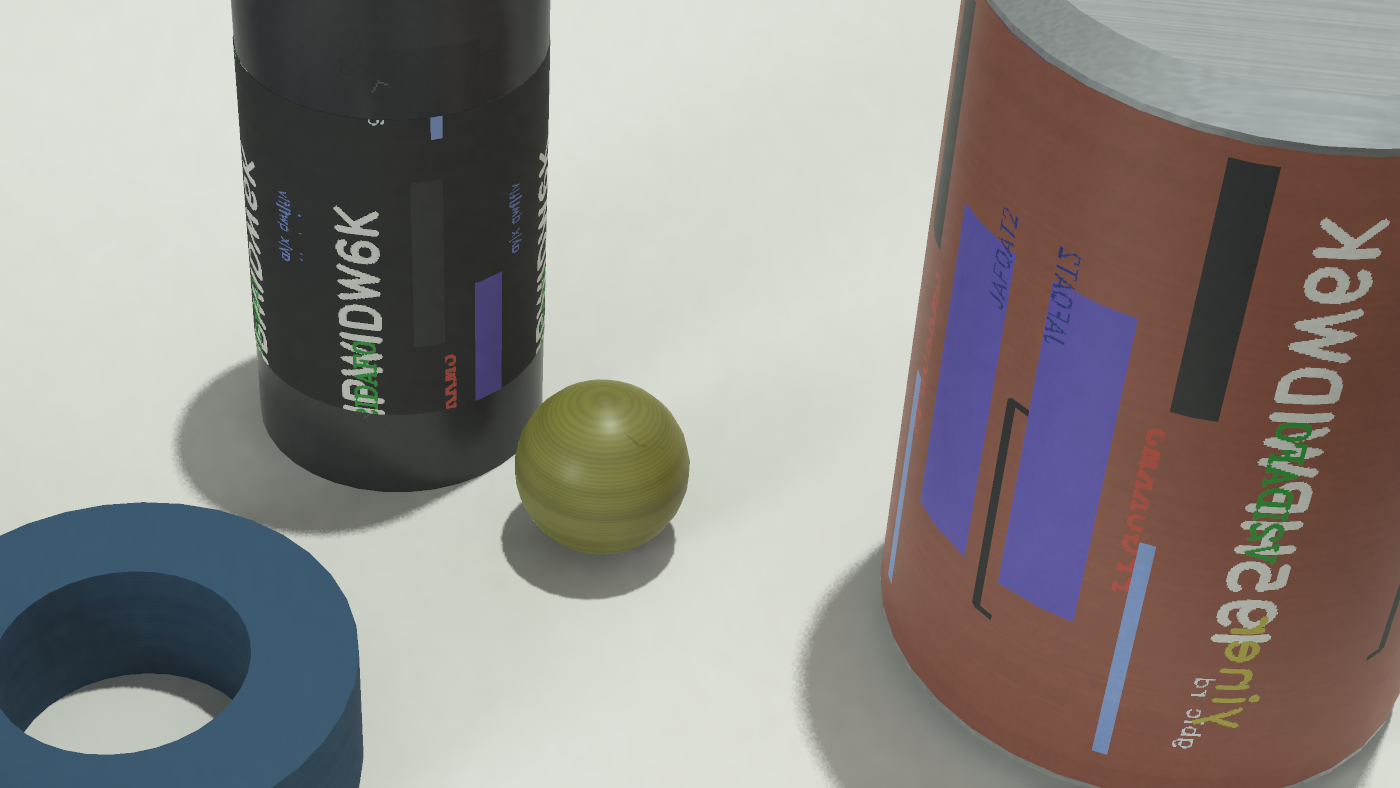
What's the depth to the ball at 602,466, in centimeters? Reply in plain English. The camera is separated from the ball at 602,466 by 34.0 centimetres.
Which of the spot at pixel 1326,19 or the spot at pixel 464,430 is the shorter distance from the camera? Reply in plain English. The spot at pixel 1326,19 and the spot at pixel 464,430 differ in depth, and the closer of them is the spot at pixel 1326,19.
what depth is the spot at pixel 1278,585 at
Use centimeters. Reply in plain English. The distance between the lens and the spot at pixel 1278,585 is 29.6 centimetres.
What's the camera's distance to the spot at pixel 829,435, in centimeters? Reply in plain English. Seen from the camera, the spot at pixel 829,435 lies at a depth of 38.0 centimetres.
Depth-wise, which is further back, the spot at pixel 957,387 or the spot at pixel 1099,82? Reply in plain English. Looking at the spot at pixel 957,387 and the spot at pixel 1099,82, the one further back is the spot at pixel 957,387.
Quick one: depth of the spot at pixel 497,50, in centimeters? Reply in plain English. Looking through the camera, the spot at pixel 497,50 is about 32.3 centimetres away.
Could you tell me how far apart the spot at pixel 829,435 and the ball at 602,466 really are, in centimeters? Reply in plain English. From the spot at pixel 829,435 to the ball at 602,466 it is 5.2 centimetres.
